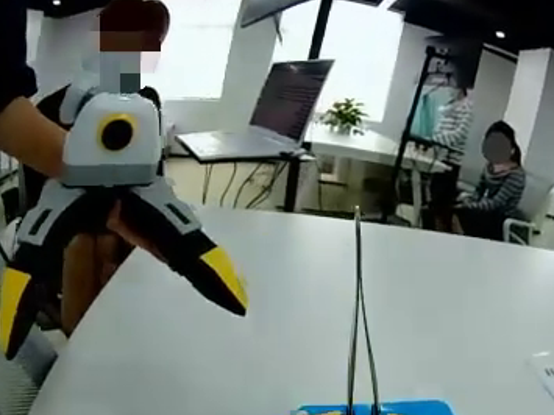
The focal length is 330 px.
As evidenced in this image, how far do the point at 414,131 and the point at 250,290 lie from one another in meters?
1.645

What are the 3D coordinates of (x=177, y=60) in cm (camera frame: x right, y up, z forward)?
(-148.3, 204.8, 412.9)

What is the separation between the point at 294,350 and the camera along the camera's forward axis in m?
0.326

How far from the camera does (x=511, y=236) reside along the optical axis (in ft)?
5.341

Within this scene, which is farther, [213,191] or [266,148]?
[213,191]

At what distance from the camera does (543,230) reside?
249.5cm

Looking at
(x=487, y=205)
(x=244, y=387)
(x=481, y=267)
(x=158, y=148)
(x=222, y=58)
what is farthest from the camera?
(x=222, y=58)

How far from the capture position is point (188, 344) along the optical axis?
32.4 cm

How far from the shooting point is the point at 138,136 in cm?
21.3

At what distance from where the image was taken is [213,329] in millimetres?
349

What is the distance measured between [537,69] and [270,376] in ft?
14.521

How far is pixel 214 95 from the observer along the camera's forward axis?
428.9cm

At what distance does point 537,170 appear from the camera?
3087 mm

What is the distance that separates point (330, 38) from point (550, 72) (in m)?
2.762

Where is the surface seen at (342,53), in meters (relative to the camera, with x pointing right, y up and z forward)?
(0.717, 2.028, 3.924)

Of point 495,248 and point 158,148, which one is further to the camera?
point 495,248

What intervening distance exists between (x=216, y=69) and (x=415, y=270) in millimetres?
4319

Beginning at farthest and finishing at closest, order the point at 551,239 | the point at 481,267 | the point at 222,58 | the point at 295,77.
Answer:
the point at 222,58
the point at 551,239
the point at 295,77
the point at 481,267

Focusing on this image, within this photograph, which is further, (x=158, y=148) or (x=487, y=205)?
(x=487, y=205)

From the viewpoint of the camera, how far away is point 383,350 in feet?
1.079

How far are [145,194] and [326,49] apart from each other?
426.6 cm

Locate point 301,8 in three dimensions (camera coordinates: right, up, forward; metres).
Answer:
(0.136, 2.652, 3.818)

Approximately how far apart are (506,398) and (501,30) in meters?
4.477
